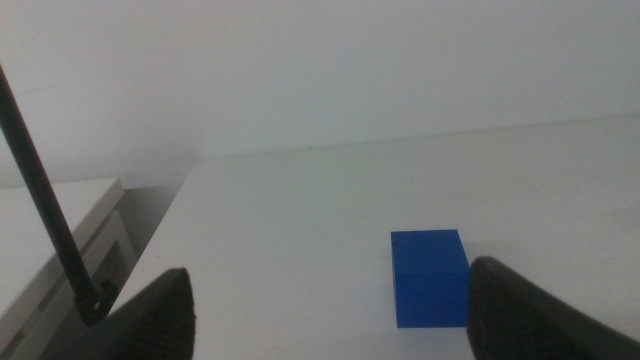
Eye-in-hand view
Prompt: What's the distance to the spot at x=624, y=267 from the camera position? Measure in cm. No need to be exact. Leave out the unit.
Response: 36

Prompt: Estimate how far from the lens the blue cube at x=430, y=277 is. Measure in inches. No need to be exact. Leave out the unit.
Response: 12

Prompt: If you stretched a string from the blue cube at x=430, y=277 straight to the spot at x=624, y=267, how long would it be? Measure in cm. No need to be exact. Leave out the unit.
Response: 17

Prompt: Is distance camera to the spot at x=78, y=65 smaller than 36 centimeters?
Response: No

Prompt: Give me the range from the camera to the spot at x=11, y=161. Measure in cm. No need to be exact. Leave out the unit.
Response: 68

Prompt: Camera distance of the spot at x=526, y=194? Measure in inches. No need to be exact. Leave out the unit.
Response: 19

